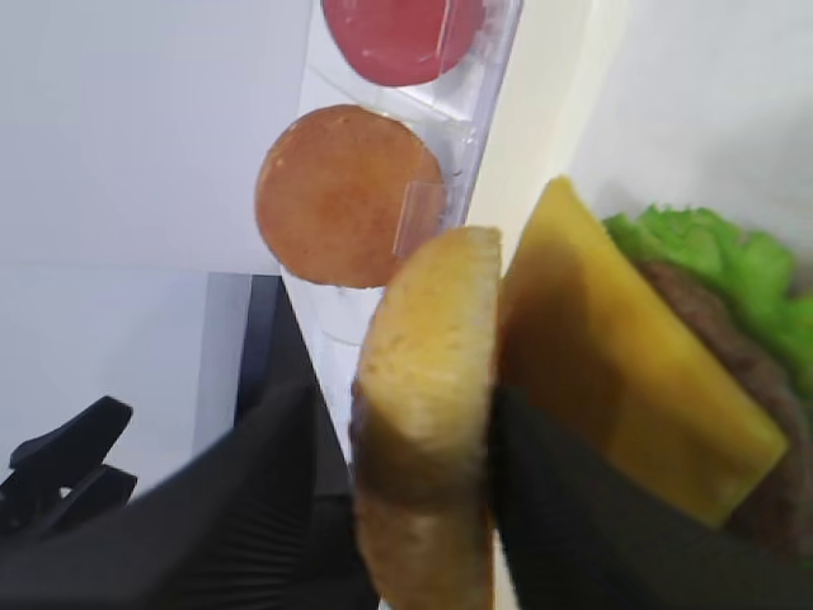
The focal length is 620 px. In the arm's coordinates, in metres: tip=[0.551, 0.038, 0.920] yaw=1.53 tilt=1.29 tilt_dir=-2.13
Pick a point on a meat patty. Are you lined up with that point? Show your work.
Meat patty: at (738, 355)
Where the gripper would land, going straight down: (407, 413)
Offset right in the image ≈ 0.028 m
Offset up in the image ≈ 0.012 m
Image right, in the arm's axes = (cos(yaw), sin(yaw)) = (cos(1.53), sin(1.53)) = (0.041, 0.999)
Image up, in the arm's axes = (-sin(yaw), cos(yaw)) = (-0.999, 0.041)
Move = offset right × image right + offset up × image up = 0.028 × (0.041, 0.999) + 0.012 × (-0.999, 0.041) = (-0.011, 0.028) m
New position = tip + move = (0.551, 0.038) + (-0.011, 0.028) = (0.540, 0.066) m
Length of the move = √((-0.011)² + 0.028²) = 0.030 m
Lined up (within 0.02 m)? 0.030 ≥ 0.02, so no
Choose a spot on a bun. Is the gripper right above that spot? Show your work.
Bun: at (424, 483)
Where the gripper would land, going straight down: (407, 413)
Offset right in the image ≈ 0.012 m
Offset up in the image ≈ -0.012 m
Image right, in the arm's axes = (cos(yaw), sin(yaw)) = (cos(1.53), sin(1.53)) = (0.041, 0.999)
Image up, in the arm's axes = (-sin(yaw), cos(yaw)) = (-0.999, 0.041)
Move = offset right × image right + offset up × image up = 0.012 × (0.041, 0.999) + (-0.012) × (-0.999, 0.041) = (0.012, 0.011) m
New position = tip + move = (0.551, 0.038) + (0.012, 0.011) = (0.563, 0.049) m
Length of the move = √(0.012² + 0.011²) = 0.016 m
Lined up (within 0.02 m)? 0.016 < 0.02, so yes
